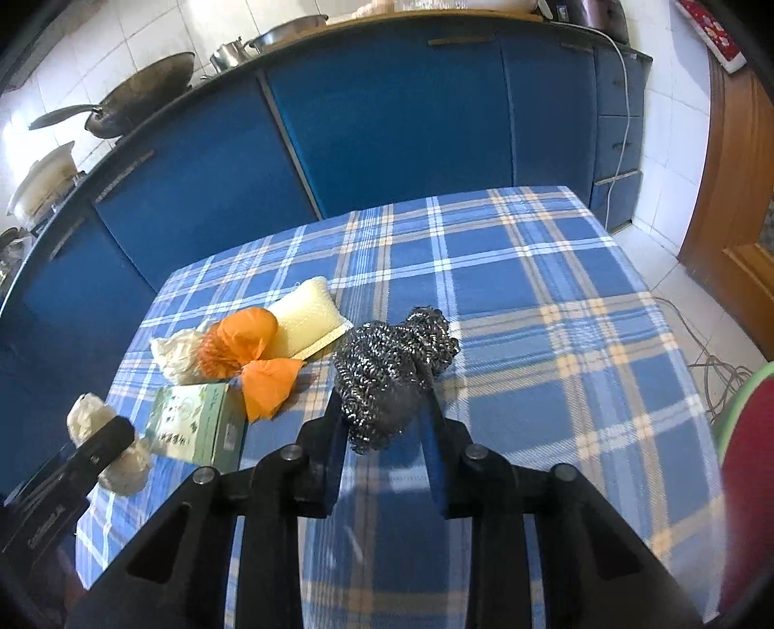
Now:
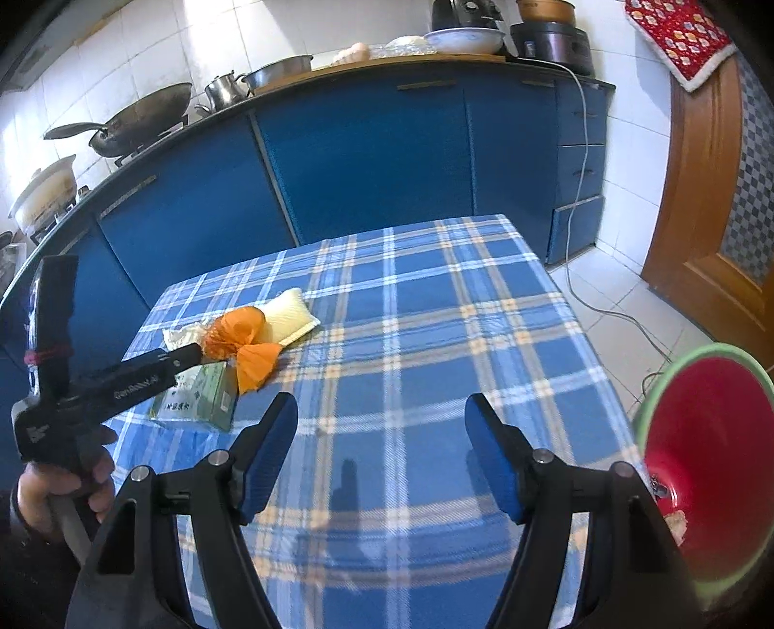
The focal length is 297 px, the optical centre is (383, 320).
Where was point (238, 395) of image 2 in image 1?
[247, 425]
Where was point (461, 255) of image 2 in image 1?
[529, 235]
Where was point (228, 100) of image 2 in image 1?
[235, 66]
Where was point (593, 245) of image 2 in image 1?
[629, 222]
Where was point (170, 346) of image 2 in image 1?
[159, 360]
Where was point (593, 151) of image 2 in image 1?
[632, 124]
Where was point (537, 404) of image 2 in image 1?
[637, 450]
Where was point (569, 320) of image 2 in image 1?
[664, 330]
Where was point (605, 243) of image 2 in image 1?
[642, 221]
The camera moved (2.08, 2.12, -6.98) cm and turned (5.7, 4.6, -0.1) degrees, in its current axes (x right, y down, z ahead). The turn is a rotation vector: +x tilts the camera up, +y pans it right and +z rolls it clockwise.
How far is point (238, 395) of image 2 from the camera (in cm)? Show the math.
Same point in image 1: (247, 425)
Lens distortion: too large to triangulate
Depth ≈ 23.2 cm
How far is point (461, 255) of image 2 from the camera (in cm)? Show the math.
Same point in image 1: (529, 235)
Lens distortion: too large to triangulate
Depth ≈ 30.9 cm
